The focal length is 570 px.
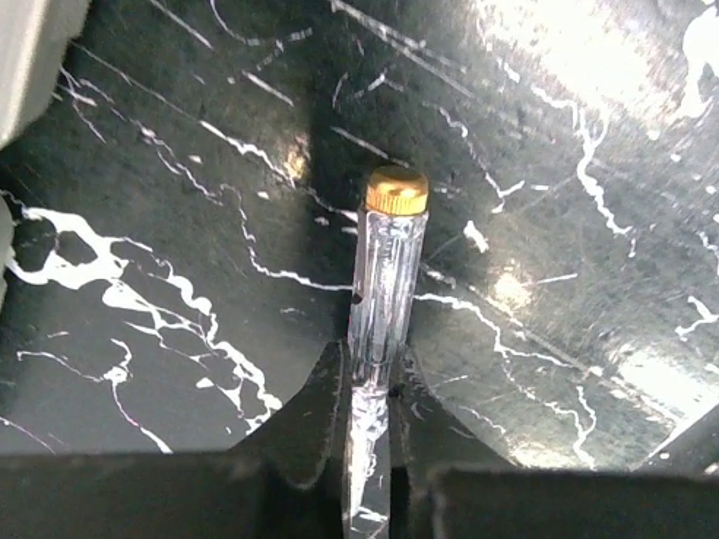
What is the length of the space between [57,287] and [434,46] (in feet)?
0.372

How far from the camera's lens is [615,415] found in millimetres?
163

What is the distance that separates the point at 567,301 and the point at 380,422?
0.196 feet

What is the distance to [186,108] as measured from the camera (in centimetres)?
12.8

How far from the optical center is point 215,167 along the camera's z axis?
0.134m

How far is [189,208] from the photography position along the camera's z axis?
5.50 inches

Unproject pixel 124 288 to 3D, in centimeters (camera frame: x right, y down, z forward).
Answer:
(-6.2, 0.5, 15.1)

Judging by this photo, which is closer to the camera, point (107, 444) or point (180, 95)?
point (180, 95)

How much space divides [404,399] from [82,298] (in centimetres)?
9.8

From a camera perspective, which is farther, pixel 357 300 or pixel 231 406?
pixel 231 406

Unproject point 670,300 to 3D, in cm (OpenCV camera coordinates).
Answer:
(8.1, 0.8, 14.4)

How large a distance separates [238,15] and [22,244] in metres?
0.082

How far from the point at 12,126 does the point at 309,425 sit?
79 mm

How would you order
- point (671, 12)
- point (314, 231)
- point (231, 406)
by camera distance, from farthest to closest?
1. point (231, 406)
2. point (314, 231)
3. point (671, 12)

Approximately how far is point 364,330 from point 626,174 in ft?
0.234

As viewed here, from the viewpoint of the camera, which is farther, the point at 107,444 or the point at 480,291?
the point at 107,444

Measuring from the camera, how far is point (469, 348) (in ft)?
0.506

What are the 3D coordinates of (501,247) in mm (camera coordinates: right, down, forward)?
(35, -5, 140)

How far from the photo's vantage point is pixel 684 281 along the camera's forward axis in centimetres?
14.2

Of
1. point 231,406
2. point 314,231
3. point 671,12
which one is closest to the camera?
point 671,12

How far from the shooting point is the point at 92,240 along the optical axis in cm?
14.5

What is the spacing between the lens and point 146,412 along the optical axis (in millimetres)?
172

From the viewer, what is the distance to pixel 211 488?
3.8 centimetres
